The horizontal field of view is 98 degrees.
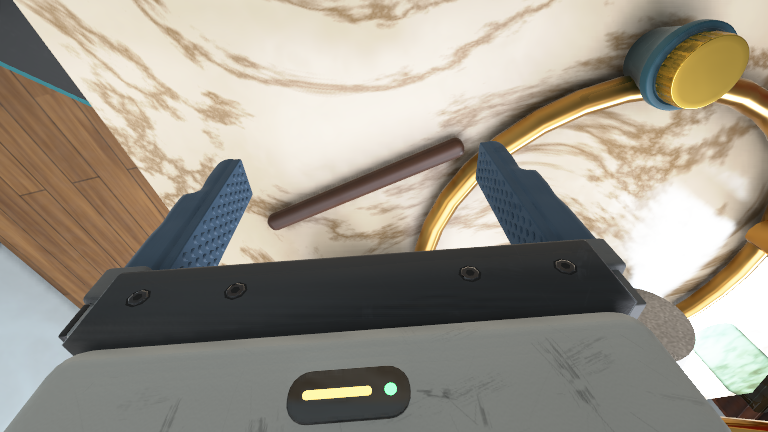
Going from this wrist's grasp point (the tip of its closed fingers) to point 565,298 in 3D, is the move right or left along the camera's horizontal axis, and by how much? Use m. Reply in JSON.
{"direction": "right", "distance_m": 0.046}

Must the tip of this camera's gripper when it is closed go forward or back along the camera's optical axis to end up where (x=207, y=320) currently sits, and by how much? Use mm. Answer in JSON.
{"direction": "back", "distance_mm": 96}

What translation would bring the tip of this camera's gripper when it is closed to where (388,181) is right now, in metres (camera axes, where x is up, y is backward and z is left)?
(0.014, -0.200, -0.015)

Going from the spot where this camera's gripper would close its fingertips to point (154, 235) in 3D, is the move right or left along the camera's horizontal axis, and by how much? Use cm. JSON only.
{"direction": "left", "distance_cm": 6.5}

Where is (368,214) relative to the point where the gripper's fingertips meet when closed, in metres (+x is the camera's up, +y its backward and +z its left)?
(-0.021, -0.249, 0.009)

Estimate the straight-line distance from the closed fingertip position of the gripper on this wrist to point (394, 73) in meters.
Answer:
0.192

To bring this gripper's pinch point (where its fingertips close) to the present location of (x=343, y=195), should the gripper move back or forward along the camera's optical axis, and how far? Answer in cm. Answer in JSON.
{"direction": "forward", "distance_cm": 20.8}

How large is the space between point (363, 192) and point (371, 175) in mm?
21

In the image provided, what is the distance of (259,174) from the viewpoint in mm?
372

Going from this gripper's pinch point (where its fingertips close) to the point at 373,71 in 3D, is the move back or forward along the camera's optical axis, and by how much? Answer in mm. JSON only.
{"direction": "forward", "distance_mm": 153}

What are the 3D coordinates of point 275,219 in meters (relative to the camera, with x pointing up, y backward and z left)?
(-0.004, -0.387, 0.125)

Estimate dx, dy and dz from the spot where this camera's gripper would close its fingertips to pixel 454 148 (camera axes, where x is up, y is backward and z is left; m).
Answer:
(0.046, -0.182, -0.083)

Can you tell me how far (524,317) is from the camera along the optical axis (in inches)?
2.57

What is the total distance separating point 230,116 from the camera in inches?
13.11

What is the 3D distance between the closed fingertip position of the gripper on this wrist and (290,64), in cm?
20.1

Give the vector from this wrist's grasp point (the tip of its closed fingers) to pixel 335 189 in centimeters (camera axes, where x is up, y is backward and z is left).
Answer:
(0.7, -21.2, 4.4)

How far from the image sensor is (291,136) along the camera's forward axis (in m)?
0.348

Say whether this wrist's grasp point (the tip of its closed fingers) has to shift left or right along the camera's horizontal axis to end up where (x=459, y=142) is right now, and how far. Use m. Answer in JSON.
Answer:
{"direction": "right", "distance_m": 0.088}

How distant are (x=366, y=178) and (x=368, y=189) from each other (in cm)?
1.2

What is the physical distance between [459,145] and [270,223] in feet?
0.750
